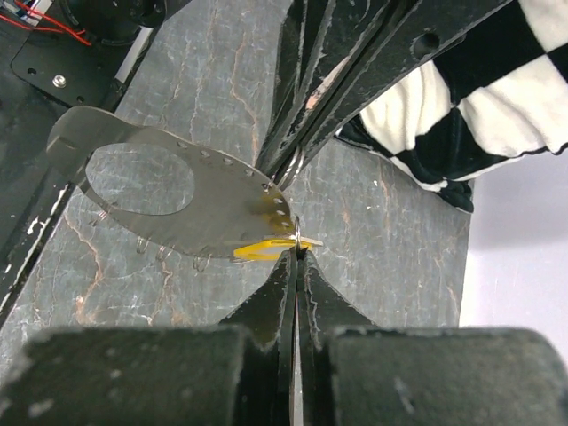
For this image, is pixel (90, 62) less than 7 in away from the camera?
no
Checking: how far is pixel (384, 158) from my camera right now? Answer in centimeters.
63.7
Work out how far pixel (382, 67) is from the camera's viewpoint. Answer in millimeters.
126
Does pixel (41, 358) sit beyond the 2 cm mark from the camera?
yes
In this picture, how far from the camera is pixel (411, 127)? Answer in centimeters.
53.7
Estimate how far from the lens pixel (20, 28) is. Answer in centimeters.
33.5
